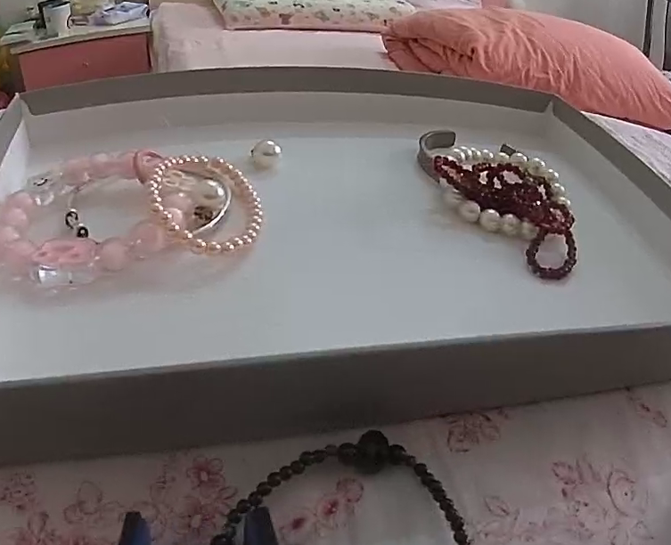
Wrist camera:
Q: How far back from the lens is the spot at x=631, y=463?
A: ~0.153 metres
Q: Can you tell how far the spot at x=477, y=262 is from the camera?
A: ~0.219 metres
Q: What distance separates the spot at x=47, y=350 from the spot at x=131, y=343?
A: ~0.027 metres
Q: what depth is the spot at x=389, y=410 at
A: ~0.142 metres
